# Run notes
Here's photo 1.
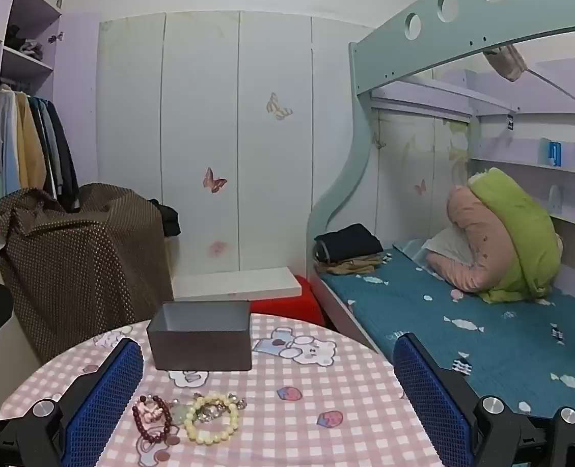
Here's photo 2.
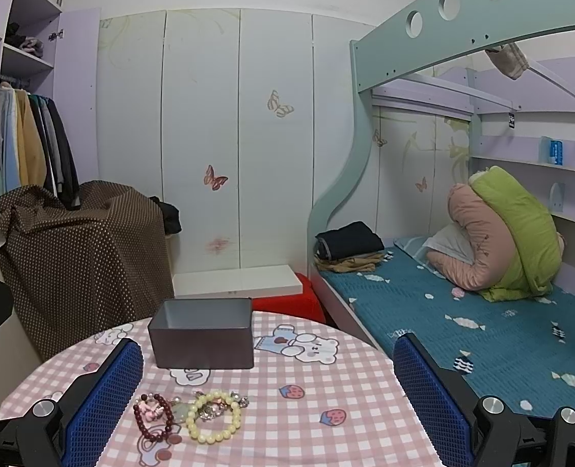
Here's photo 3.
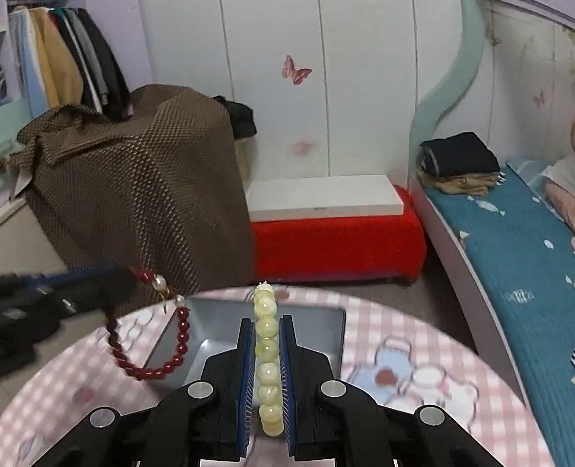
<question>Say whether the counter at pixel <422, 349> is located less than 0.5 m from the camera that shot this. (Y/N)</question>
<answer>Y</answer>
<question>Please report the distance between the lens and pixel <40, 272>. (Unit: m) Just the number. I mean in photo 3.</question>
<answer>0.729</answer>
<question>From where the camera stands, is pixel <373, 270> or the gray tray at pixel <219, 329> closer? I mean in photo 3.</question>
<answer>gray tray at pixel <219, 329></answer>
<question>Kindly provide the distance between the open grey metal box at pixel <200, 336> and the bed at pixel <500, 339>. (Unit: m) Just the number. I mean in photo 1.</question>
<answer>1.051</answer>
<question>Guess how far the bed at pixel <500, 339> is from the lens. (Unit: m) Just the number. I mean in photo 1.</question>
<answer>0.903</answer>
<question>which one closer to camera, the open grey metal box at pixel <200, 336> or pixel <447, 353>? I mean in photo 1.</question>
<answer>open grey metal box at pixel <200, 336></answer>
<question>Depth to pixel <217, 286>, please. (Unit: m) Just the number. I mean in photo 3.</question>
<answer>0.900</answer>
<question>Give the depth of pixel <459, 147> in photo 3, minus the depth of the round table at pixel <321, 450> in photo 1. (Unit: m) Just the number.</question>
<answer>0.859</answer>
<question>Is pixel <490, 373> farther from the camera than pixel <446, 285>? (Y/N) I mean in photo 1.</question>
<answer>N</answer>
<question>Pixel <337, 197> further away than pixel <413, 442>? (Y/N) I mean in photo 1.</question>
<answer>Y</answer>
